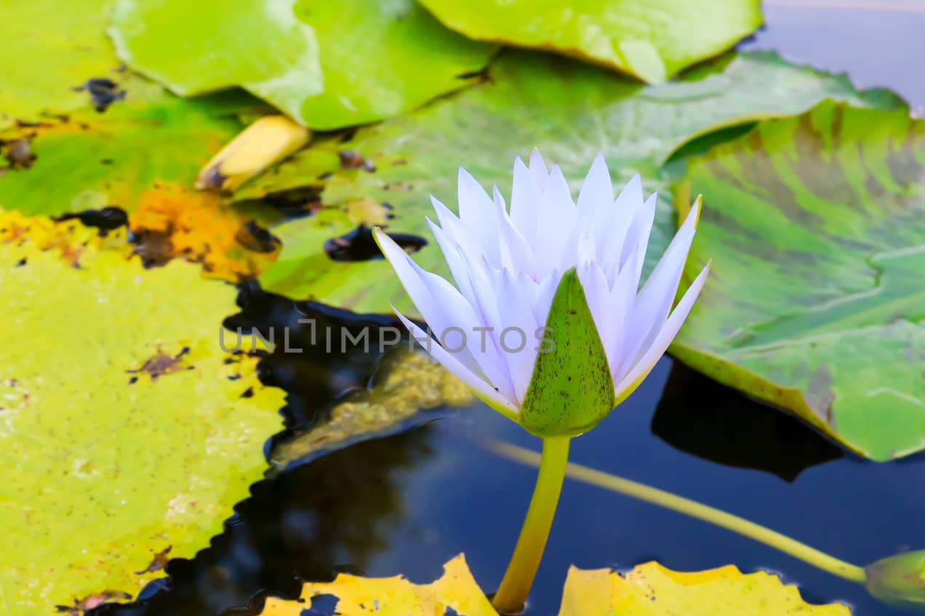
The water lily flower width in metres? Roughly is fine. 0.08m
How far does the water lily flower lie from the point of view of this shot in metres? Roughly is fine. 0.31m
Distance of the water lily flower at [549, 311] relative to the green sepal at [569, 369] in metres? Roughly is fine. 0.02m
What's the range from the camera to the green stem underwater at [693, 511] in metres? Roughly is fine. 0.43m
Depth estimate for the green sepal at [569, 369], please. [metres] Roughly is fine. 0.32m
Please estimate the real-world length of the white petal at [656, 294], taking its longest visible dimension. [metres] Roughly is fine. 0.06m
Is it the water lily flower or the green sepal at [569, 369] that's larger? The water lily flower
